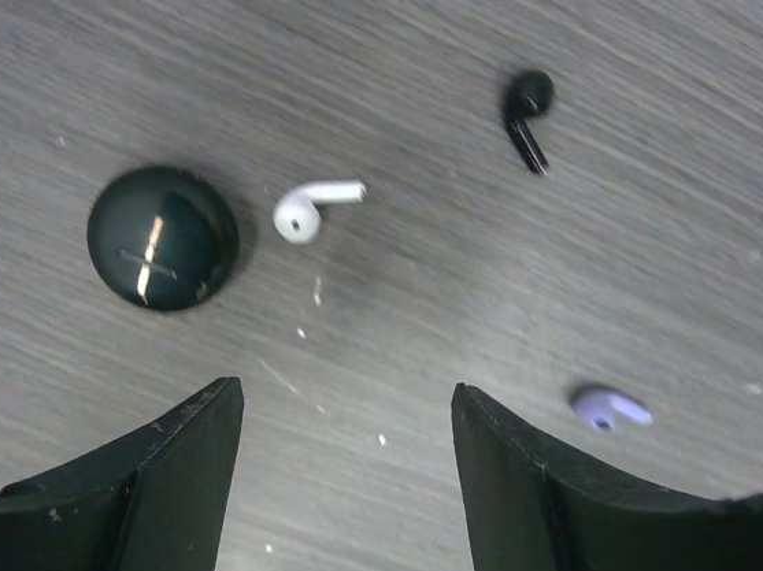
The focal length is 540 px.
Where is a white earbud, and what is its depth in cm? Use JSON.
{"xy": [295, 215], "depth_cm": 17.8}
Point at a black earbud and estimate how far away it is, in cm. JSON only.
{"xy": [530, 92], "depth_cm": 16.8}
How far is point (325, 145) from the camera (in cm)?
18.1
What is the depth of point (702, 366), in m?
0.208
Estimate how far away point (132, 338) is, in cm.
20.2
